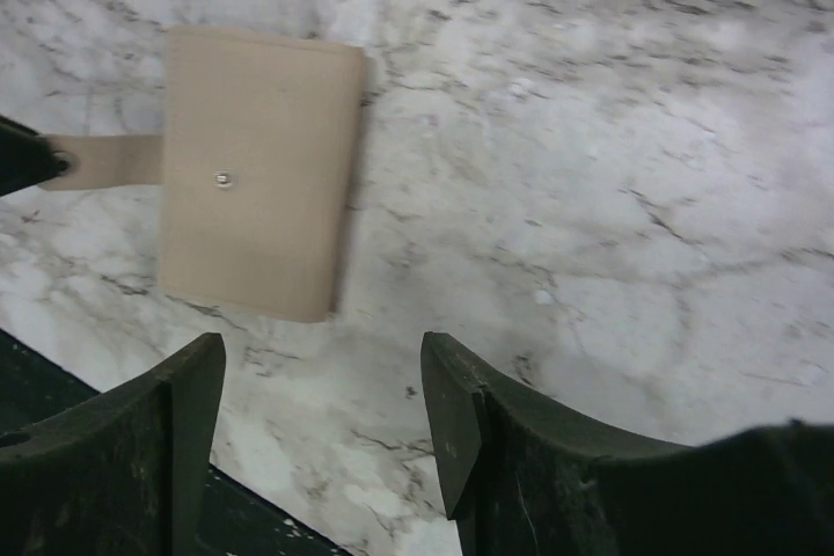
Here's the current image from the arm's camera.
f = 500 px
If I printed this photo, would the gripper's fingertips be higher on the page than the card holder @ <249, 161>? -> no
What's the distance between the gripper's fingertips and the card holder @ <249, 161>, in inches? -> approx 3.3 in
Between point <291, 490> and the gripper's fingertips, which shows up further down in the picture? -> point <291, 490>
